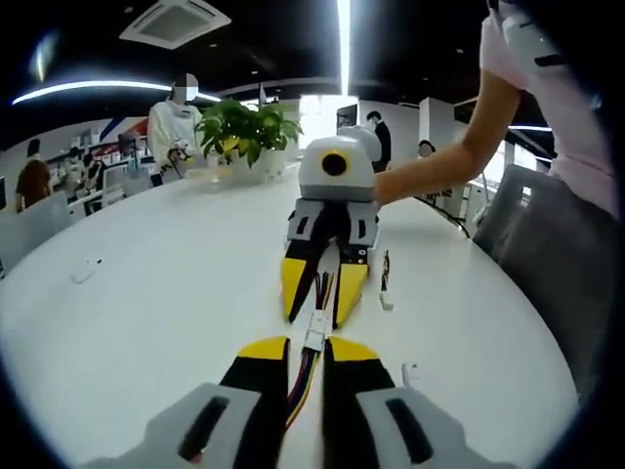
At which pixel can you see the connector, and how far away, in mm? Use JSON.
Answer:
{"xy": [316, 327], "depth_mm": 127}

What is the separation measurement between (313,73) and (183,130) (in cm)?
360.1

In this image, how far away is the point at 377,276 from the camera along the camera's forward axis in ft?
0.644

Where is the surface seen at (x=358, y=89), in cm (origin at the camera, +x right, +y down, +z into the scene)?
(107.5, -348.7, 366.2)

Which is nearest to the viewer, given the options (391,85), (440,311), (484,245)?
(440,311)

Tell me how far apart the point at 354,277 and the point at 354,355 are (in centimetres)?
6.6

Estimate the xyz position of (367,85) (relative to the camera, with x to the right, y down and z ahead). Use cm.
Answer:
(122.1, -342.3, 341.5)

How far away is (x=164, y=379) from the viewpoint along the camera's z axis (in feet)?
0.264

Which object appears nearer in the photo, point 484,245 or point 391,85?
point 484,245

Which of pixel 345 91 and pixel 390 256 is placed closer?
pixel 390 256

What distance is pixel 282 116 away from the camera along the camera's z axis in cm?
56.7

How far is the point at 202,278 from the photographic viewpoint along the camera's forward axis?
181 millimetres

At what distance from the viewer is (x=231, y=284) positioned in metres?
0.177

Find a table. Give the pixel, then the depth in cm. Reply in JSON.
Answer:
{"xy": [146, 322], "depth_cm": 11.8}

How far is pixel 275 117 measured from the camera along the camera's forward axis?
0.554m

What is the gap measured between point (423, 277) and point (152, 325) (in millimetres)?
256

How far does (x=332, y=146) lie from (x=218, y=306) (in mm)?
174

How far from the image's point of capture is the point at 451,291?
0.168 metres

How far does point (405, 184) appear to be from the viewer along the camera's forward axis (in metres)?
0.273
